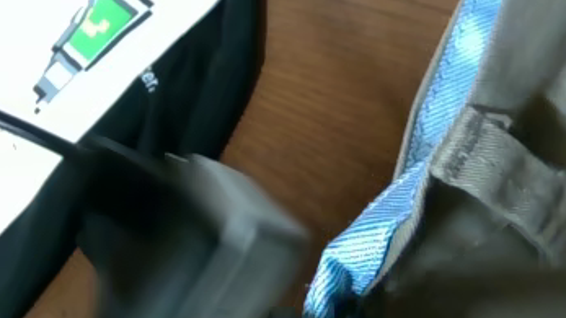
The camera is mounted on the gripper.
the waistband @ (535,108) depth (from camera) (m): 0.182
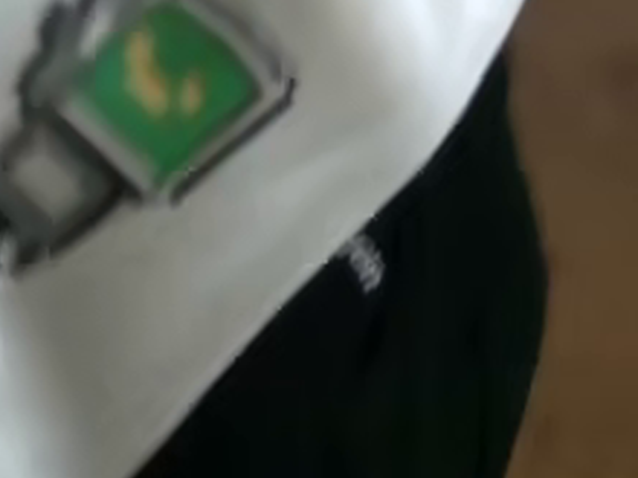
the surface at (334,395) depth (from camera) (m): 0.335
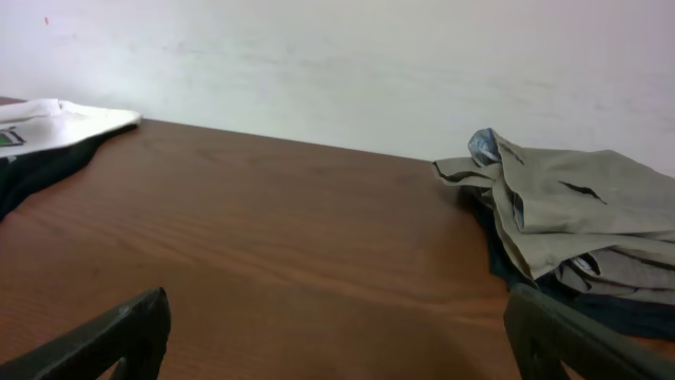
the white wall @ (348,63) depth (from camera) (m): 0.559
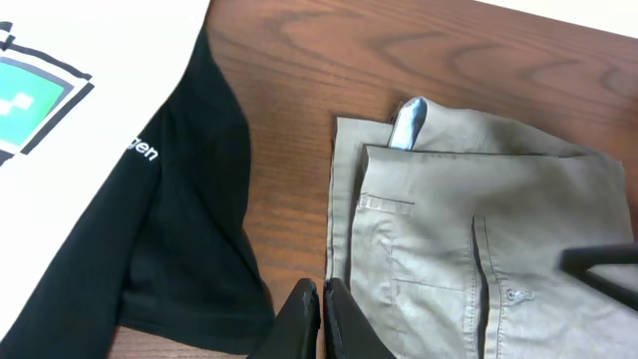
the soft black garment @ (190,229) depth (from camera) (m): 0.233
